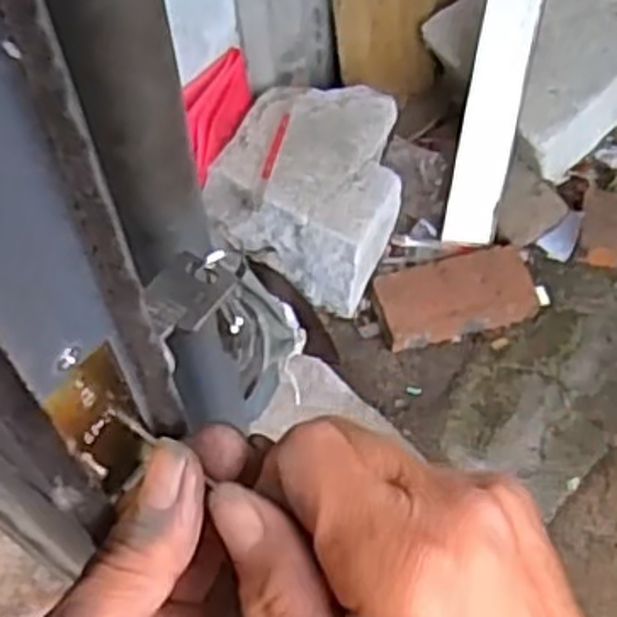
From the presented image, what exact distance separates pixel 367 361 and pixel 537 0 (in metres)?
0.503

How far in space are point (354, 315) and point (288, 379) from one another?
0.169 m

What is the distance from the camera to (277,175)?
1.202 metres

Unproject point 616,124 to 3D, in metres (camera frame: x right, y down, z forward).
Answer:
(0.425, -0.254, 1.336)

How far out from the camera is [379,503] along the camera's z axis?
9.19 inches

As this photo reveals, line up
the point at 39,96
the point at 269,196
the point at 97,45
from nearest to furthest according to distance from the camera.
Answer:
the point at 39,96
the point at 97,45
the point at 269,196

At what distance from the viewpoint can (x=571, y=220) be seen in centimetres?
133.5

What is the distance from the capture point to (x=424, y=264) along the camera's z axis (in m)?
1.307

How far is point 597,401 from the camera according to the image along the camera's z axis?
127.9 centimetres

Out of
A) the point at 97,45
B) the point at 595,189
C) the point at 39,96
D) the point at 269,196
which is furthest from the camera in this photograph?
the point at 595,189

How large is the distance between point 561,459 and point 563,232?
1.022ft

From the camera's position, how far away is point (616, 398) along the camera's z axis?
128.1 cm

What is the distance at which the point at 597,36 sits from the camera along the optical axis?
1.211 meters

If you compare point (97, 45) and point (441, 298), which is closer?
point (97, 45)

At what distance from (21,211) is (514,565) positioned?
0.143 meters

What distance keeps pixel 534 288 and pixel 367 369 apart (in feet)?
0.830

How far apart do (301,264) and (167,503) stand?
100.2cm

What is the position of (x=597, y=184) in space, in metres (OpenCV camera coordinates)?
(0.414, -0.178, 1.390)

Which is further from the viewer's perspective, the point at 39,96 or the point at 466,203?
the point at 466,203

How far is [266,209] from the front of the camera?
120.2cm

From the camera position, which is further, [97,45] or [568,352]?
[568,352]

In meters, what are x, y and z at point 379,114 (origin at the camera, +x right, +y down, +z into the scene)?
(0.092, -0.250, 1.239)

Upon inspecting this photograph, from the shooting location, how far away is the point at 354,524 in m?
0.229
